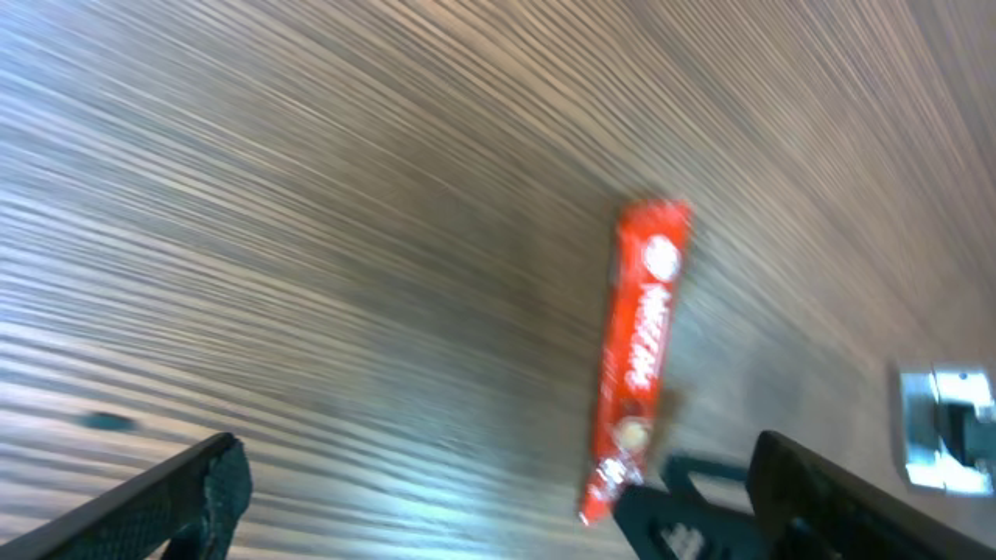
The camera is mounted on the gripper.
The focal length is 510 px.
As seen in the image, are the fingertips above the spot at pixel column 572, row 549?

Yes.

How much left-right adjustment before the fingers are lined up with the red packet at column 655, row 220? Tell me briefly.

Estimate: 62 millimetres right.

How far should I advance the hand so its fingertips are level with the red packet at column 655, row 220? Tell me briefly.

Still 118 millimetres.

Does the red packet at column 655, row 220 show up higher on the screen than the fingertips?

Yes.

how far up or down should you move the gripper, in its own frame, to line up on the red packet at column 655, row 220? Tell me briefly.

I'd say 7 millimetres up.

